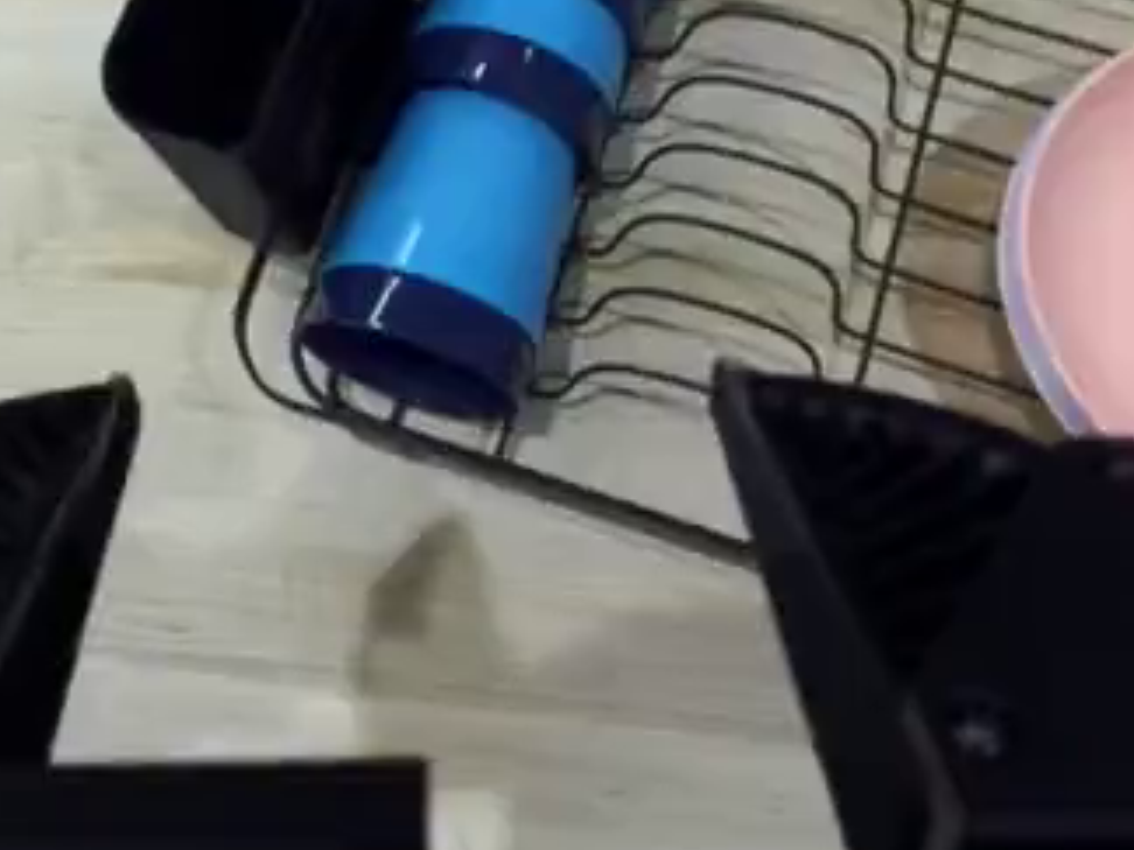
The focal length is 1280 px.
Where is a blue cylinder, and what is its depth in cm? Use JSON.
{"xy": [435, 295], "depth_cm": 38.1}
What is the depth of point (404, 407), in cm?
46.3
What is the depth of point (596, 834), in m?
0.421
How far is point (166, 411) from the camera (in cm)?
47.4
